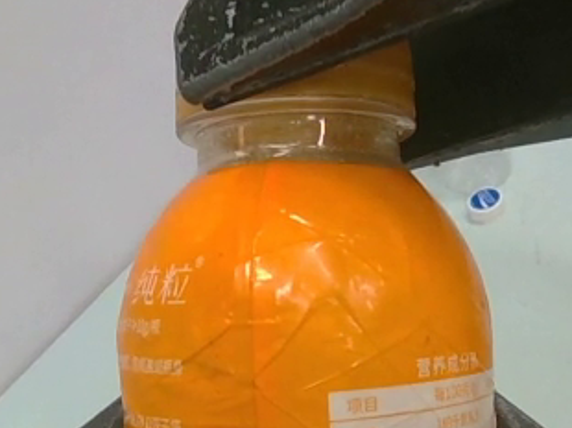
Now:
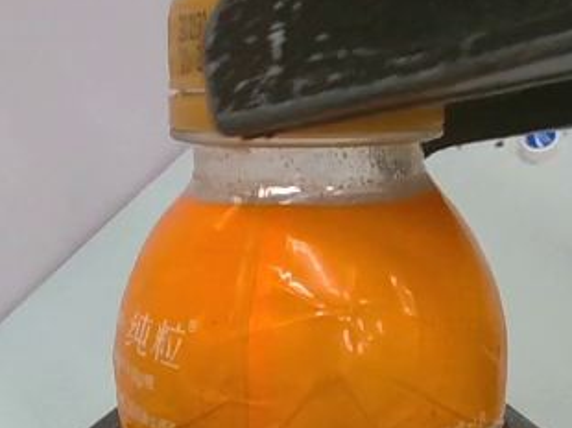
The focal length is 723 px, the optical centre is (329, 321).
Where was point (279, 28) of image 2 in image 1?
moved
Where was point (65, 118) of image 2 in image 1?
[22, 226]
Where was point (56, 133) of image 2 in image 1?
[13, 241]
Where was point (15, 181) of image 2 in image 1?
out of view
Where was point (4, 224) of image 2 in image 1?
out of view
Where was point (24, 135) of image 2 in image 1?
out of view
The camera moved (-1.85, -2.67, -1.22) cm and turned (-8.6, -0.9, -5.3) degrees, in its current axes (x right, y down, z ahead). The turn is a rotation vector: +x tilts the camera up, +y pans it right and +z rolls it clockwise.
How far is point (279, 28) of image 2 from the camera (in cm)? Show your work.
Match in image 1: it moved, so can't triangulate
Estimated depth: about 7.8 cm
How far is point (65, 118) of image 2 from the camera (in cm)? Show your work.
Match in image 1: (22, 226)
Lens distortion: small
With the camera's turn undone = (22, 226) rotated by (8.6, 0.9, 5.3) degrees = (40, 85)
Shift in y = 85 - 118 = -33 px
Pixels from centre = 85 - 321 = -236 px
Depth = (focal length * move down - pixels from centre * move ahead) / shift = (723 * (-2.67) - (-236) * (-1.22)) / (-33) = (-1930.41 - 287.92) / (-33) = -2218.33 / (-33) = 67.2 cm
